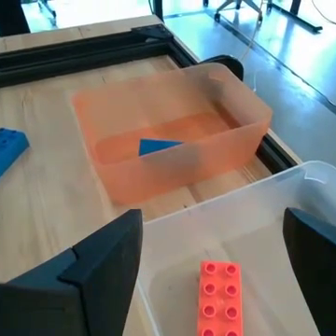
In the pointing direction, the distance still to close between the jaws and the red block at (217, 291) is 84 mm.
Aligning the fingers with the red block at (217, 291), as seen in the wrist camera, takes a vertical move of 110 mm down.
